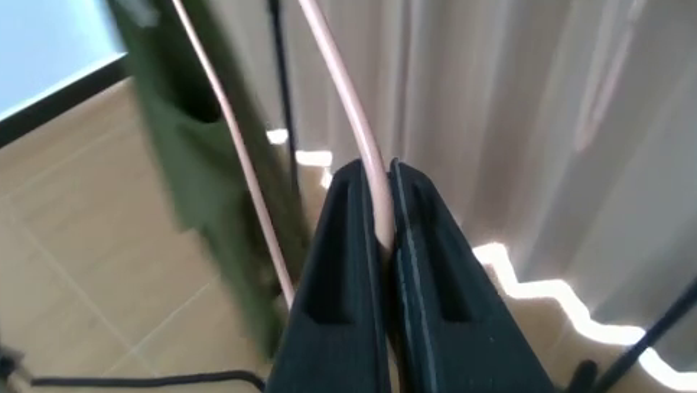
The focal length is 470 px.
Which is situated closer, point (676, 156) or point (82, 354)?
point (676, 156)

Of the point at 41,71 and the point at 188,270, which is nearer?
the point at 188,270

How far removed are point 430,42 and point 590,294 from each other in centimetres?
74.8

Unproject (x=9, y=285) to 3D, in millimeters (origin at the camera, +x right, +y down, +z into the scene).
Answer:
(-978, 256, 1337)

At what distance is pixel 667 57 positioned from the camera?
2.332 ft

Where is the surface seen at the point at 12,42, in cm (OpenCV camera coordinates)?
(-117.7, -53.9, 162.5)

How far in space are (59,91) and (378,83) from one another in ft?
4.58

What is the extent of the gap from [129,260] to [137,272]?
2.17 inches

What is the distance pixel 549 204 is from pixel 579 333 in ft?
1.19

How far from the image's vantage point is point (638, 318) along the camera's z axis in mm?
1141

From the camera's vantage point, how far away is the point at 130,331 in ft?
4.01

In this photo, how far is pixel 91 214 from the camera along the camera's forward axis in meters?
1.49

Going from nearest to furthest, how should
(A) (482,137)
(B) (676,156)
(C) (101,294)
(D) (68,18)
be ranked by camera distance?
(B) (676,156) < (A) (482,137) < (C) (101,294) < (D) (68,18)

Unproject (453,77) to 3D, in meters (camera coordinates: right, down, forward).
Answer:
(0.216, -0.242, 0.959)

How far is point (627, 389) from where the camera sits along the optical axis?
106.9 cm

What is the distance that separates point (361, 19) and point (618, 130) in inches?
21.24

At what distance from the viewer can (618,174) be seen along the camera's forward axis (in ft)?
2.96

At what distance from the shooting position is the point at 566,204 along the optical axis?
1.03 metres

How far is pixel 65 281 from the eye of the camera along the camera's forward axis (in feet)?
4.37

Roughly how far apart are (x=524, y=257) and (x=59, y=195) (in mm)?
1457

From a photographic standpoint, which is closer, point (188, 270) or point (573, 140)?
point (573, 140)

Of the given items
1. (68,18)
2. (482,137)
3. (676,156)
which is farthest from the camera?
(68,18)

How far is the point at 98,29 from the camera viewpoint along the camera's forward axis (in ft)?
5.97
